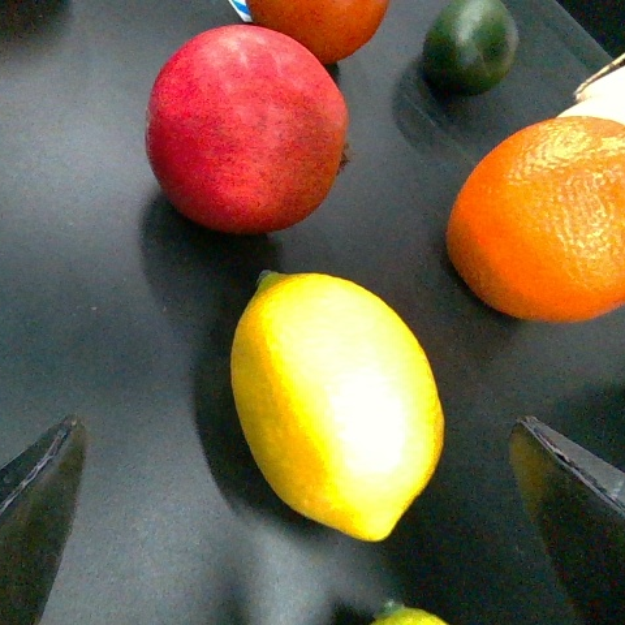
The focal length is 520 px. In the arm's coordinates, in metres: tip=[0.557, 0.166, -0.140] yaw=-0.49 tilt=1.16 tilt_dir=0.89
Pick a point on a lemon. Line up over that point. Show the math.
Lemon: pixel (335, 404)
Spot straight below the gripper: (173, 521)
Gap right in the image ≈ 0.027 m
Gap up in the image ≈ 0.021 m
Image right, in the arm's axes = (cos(yaw), sin(yaw)) = (cos(-0.49), sin(-0.49)) = (0.882, -0.471)
Image up, in the arm's axes = (-sin(yaw), cos(yaw)) = (0.471, 0.882)
Move = gap right × image right + gap up × image up = 0.027 × (0.882, -0.471) + 0.021 × (0.471, 0.882) = (0.034, 0.006) m
New position = tip + move = (0.557, 0.166) + (0.034, 0.006) = (0.591, 0.172) m
Distance to move = √(0.034² + 0.006²) = 0.035 m
Lined up already (within 0.02 m)? 0.035 ≥ 0.02, so no
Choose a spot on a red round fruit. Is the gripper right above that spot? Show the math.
Red round fruit: pixel (244, 124)
Spot straight below the gripper: (173, 521)
Gap right in the image ≈ -0.007 m (as if seen from straight overhead; perspective puts the point's pixel right of the landing spot)
Gap up in the image ≈ 0.107 m
Image right, in the arm's axes = (cos(yaw), sin(yaw)) = (cos(-0.49), sin(-0.49)) = (0.882, -0.471)
Image up, in the arm's axes = (-sin(yaw), cos(yaw)) = (0.471, 0.882)
Move = gap right × image right + gap up × image up = -0.007 × (0.882, -0.471) + 0.107 × (0.471, 0.882) = (0.044, 0.098) m
New position = tip + move = (0.557, 0.166) + (0.044, 0.098) = (0.601, 0.264) m
Distance to move = √(0.044² + 0.098²) = 0.107 m
Lined up (within 0.02 m)? 0.107 ≥ 0.02, so no
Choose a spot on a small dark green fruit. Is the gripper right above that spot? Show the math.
Small dark green fruit: pixel (469, 41)
Spot straight below the gripper: (173, 521)
Gap right in the image ≈ 0.141 m
Gap up in the image ≈ 0.279 m
Image right, in the arm's axes = (cos(yaw), sin(yaw)) = (cos(-0.49), sin(-0.49)) = (0.882, -0.471)
Image up, in the arm's axes = (-sin(yaw), cos(yaw)) = (0.471, 0.882)
Move = gap right × image right + gap up × image up = 0.141 × (0.882, -0.471) + 0.279 × (0.471, 0.882) = (0.256, 0.180) m
New position = tip + move = (0.557, 0.166) + (0.256, 0.180) = (0.813, 0.346) m
Distance to move = √(0.256² + 0.180²) = 0.313 m
Lined up (within 0.02 m)? 0.313 ≥ 0.02, so no
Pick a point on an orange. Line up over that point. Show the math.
Orange: pixel (565, 215)
Spot straight below the gripper: (173, 521)
Gap right in the image ≈ 0.128 m
Gap up in the image ≈ 0.113 m
Image right, in the arm's axes = (cos(yaw), sin(yaw)) = (cos(-0.49), sin(-0.49)) = (0.882, -0.471)
Image up, in the arm's axes = (-sin(yaw), cos(yaw)) = (0.471, 0.882)
Move = gap right × image right + gap up × image up = 0.128 × (0.882, -0.471) + 0.113 × (0.471, 0.882) = (0.166, 0.039) m
New position = tip + move = (0.557, 0.166) + (0.166, 0.039) = (0.723, 0.205) m
Distance to move = √(0.166² + 0.039²) = 0.171 m
Lined up already (within 0.02 m)? 0.171 ≥ 0.02, so no
